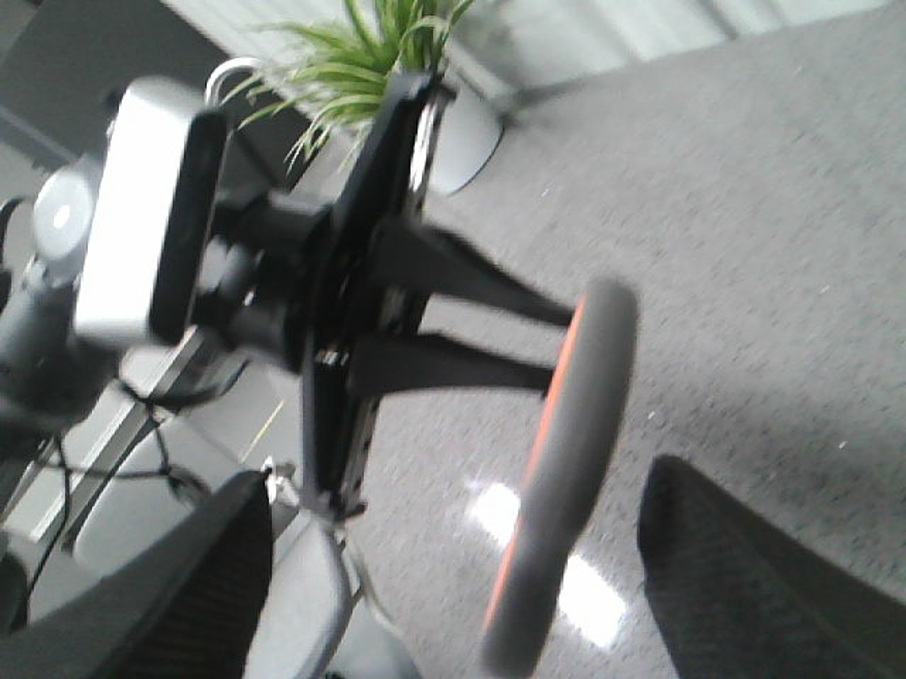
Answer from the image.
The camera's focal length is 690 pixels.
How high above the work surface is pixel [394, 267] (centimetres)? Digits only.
27.7
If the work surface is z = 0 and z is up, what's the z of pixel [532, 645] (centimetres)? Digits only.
25.8
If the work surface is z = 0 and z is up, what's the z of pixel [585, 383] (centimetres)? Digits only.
28.6
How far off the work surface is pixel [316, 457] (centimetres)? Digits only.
25.5
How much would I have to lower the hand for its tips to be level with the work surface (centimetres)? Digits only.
28.2
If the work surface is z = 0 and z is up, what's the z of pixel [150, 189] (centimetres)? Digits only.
35.0
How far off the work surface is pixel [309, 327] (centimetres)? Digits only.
28.6
